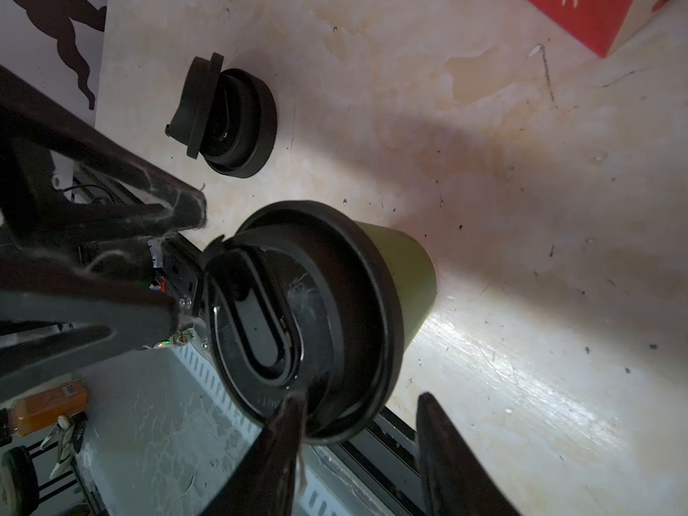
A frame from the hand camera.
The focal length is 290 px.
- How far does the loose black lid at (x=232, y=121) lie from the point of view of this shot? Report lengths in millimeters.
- 249 mm
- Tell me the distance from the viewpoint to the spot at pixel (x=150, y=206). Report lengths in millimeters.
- 132 mm
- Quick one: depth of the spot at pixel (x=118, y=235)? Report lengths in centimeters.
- 13.4 cm
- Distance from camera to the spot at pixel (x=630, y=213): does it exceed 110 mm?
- Yes
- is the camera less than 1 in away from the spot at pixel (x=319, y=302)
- No
